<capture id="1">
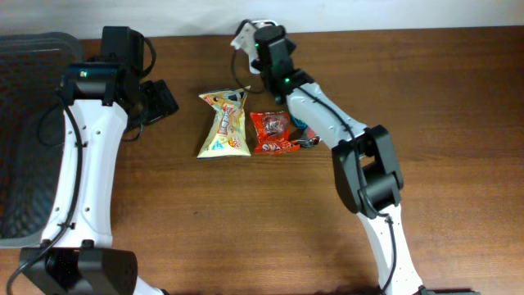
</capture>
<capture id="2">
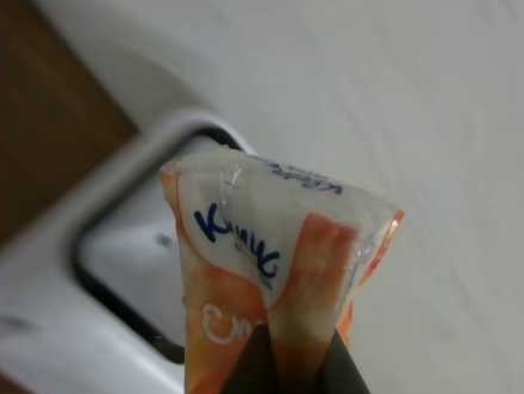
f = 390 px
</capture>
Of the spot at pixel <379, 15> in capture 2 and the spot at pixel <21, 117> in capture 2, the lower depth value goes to the spot at pixel <379, 15> in capture 2.
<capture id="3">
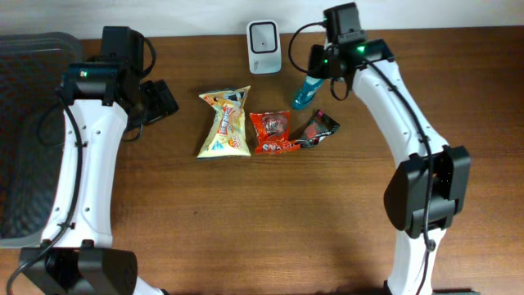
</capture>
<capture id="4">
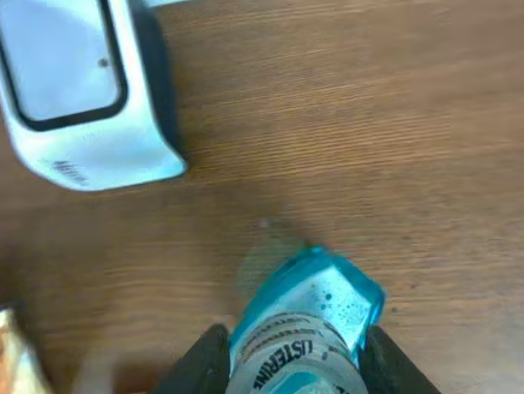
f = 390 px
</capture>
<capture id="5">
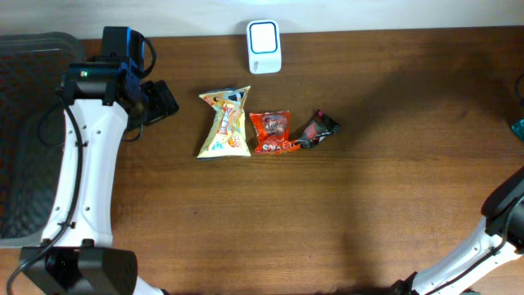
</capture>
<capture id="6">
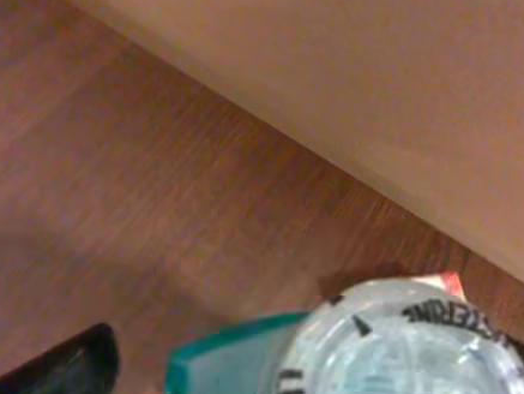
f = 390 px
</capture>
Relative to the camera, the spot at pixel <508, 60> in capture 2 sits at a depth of 14.9 cm.
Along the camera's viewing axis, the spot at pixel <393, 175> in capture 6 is 23.5 cm out.
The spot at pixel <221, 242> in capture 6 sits 22.5 cm from the camera.
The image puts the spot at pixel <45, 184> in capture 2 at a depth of 21.0 cm.
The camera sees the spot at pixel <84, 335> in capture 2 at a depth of 14.0 cm.
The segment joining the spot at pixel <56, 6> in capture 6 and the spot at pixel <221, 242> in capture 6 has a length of 22.2 cm.
